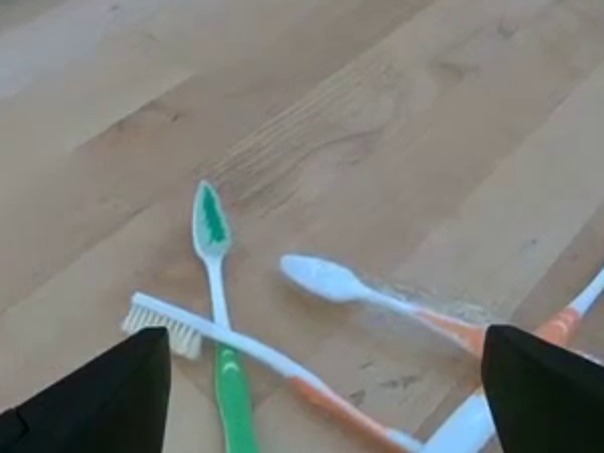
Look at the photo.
pixel (347,208) camera distance:
29.0 centimetres
depth separation pixel (373,158) to pixel (347,15):
5.9 centimetres
pixel (494,172) distance from viewpoint:
31.4 centimetres
point-to-point distance pixel (347,15)–pixel (236,264):
17.7 centimetres
